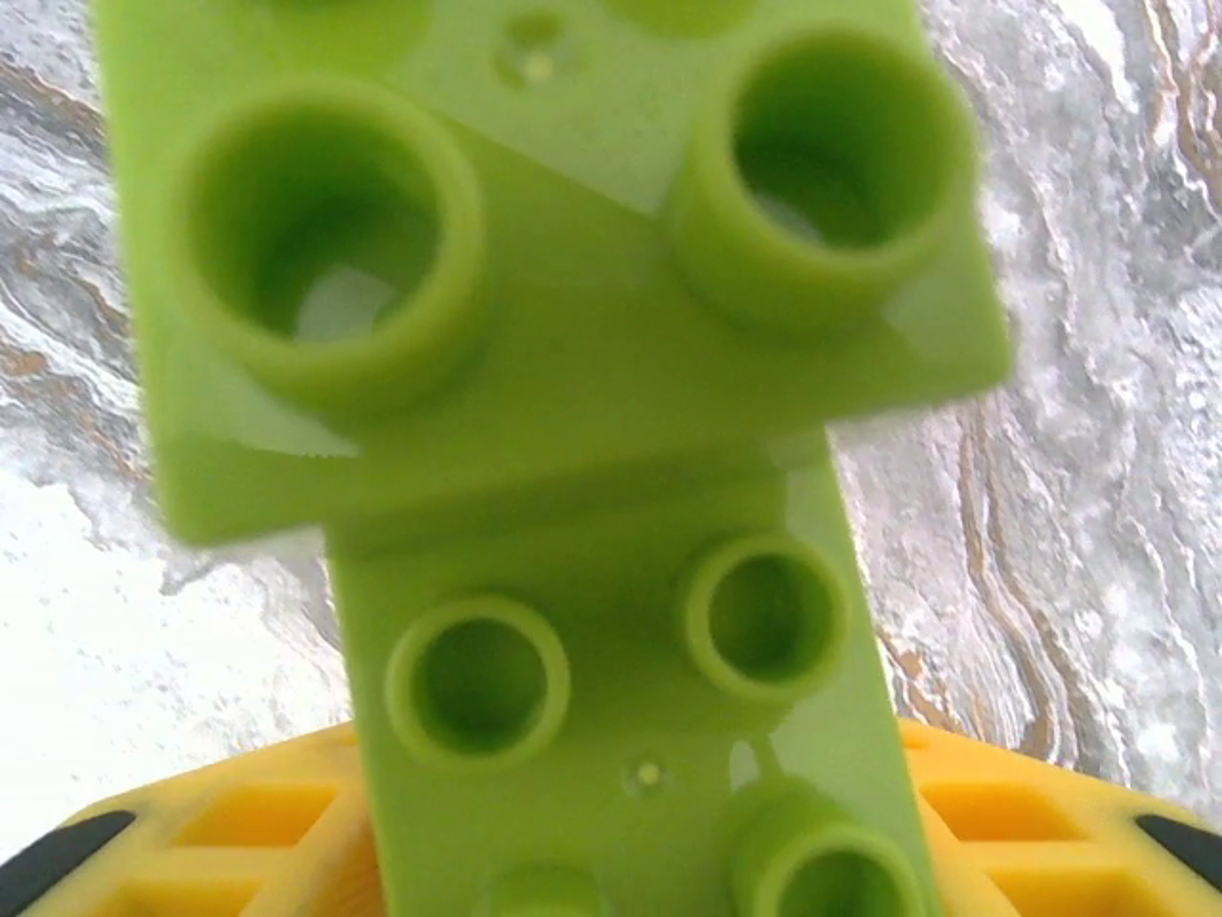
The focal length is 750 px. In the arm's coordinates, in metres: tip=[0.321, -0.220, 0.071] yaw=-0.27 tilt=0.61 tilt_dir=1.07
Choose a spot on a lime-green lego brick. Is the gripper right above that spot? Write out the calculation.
Lime-green lego brick: at (634, 774)
Where the gripper would land: (630, 741)
Gap right in the picture ≈ -0.006 m
Gap up in the picture ≈ 0.008 m, ignoring height (the point only appears below the landing spot because of the viewpoint)
Picture right, in the arm's axes = (cos(yaw), sin(yaw)) = (cos(-0.27), sin(-0.27)) = (0.964, -0.267)
Picture up, in the arm's axes = (-sin(yaw), cos(yaw)) = (0.267, 0.964)
Move = gap right × picture right + gap up × picture up = -0.006 × (0.964, -0.267) + 0.008 × (0.267, 0.964) = (-0.004, 0.009) m
New position = tip + move = (0.321, -0.220) + (-0.004, 0.009) = (0.317, -0.211) m
Distance to move = √((-0.004)² + 0.009²) = 0.010 m
Lined up (within 0.02 m)? 0.010 < 0.02, so yes
